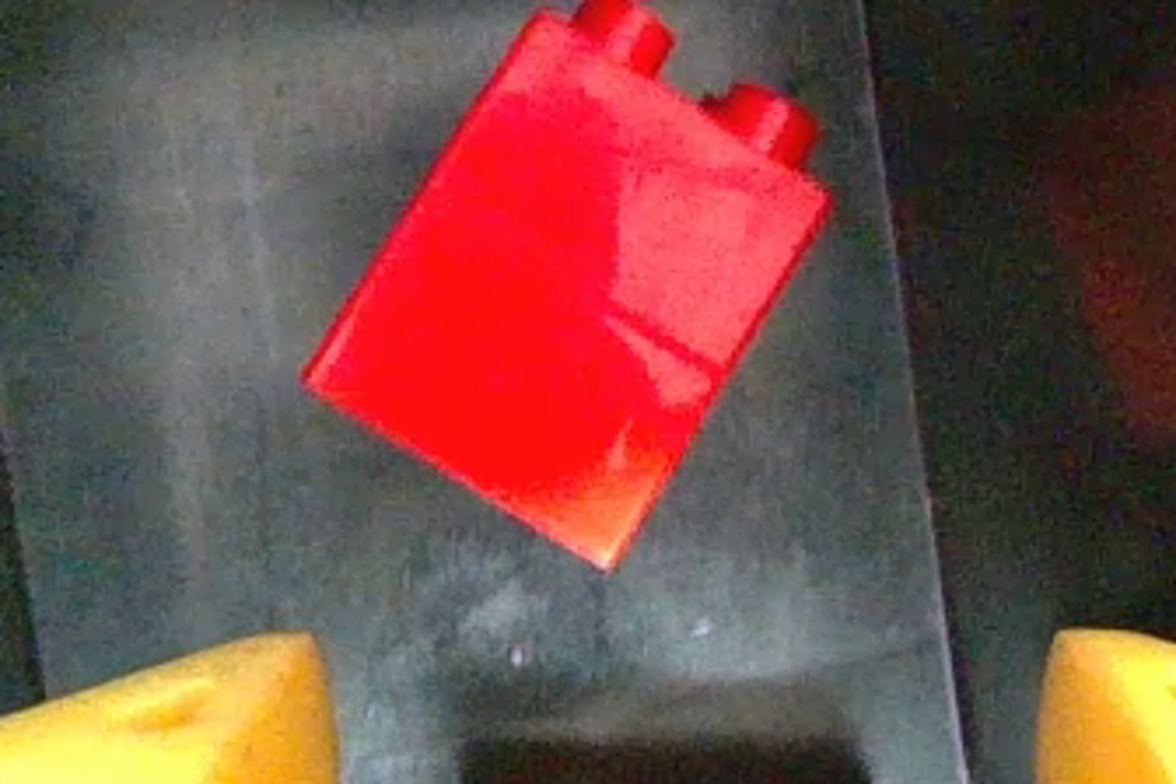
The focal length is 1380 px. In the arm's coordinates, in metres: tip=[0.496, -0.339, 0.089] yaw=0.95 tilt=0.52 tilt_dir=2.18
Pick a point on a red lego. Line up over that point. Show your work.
Red lego: pixel (547, 320)
Where the gripper would land: (587, 533)
Offset right in the picture ≈ -0.007 m
Offset up in the picture ≈ 0.026 m
Picture right, in the arm's axes = (cos(yaw), sin(yaw)) = (cos(0.95), sin(0.95)) = (0.582, 0.813)
Picture up, in the arm's axes = (-sin(yaw), cos(yaw)) = (-0.813, 0.582)
Move = offset right · picture right + offset up · picture up = -0.007 · (0.582, 0.813) + 0.026 · (-0.813, 0.582) = (-0.025, 0.009) m
Target = tip + move = (0.496, -0.339) + (-0.025, 0.009) = (0.471, -0.330) m
Distance to move = √((-0.025)² + 0.009²) = 0.027 m
Lined up already (within 0.02 m)? 0.027 ≥ 0.02, so no
